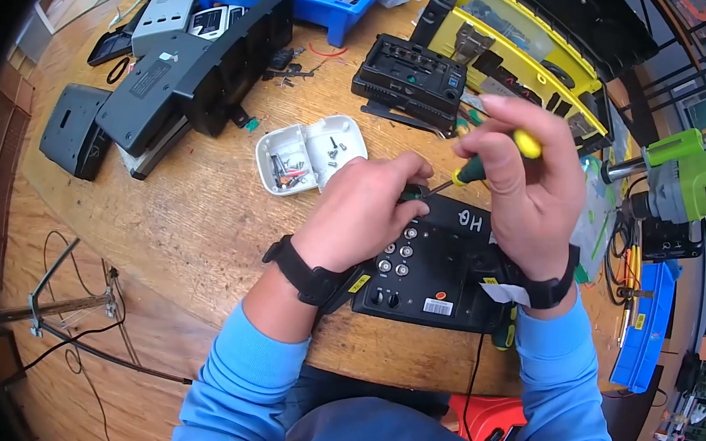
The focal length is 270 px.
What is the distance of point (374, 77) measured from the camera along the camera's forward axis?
0.997 ft

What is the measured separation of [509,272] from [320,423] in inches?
12.42

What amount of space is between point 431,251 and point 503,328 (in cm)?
15.3

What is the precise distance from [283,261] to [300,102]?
218 mm

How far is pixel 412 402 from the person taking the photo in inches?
18.96

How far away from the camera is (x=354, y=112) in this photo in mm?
336

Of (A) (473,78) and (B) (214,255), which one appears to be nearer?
(B) (214,255)

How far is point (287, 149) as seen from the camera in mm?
309

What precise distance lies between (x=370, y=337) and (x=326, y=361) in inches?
2.42

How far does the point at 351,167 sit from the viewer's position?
23.6cm

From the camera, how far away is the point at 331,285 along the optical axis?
0.217 meters

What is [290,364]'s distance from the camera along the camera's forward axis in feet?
0.743

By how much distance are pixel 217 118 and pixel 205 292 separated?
0.672 feet

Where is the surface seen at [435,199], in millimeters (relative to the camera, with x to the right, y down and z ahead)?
(92, -24, 292)

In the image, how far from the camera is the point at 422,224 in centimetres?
28.8

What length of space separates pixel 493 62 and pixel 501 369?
1.459 ft

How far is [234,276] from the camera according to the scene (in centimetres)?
28.8

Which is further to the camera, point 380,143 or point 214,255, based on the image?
point 380,143

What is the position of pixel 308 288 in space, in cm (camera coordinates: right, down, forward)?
(-3.6, 5.4, 20.9)

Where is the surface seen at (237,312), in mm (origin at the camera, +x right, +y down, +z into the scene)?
(-111, 84, 228)
